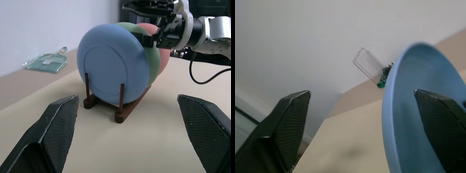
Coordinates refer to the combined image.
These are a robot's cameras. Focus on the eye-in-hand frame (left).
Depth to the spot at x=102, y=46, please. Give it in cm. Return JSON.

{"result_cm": 28.0}

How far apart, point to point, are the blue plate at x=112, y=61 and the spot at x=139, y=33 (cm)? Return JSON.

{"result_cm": 8.7}

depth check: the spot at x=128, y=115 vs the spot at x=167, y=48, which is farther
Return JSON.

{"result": "spot at x=128, y=115"}

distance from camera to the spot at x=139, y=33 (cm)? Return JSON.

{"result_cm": 30.2}

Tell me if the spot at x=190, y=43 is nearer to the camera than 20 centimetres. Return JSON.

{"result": false}

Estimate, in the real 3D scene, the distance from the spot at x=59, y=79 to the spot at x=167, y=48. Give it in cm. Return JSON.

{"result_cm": 38.4}

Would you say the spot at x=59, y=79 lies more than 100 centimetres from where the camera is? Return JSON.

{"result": false}

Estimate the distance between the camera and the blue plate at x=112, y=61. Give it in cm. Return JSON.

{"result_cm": 28.3}

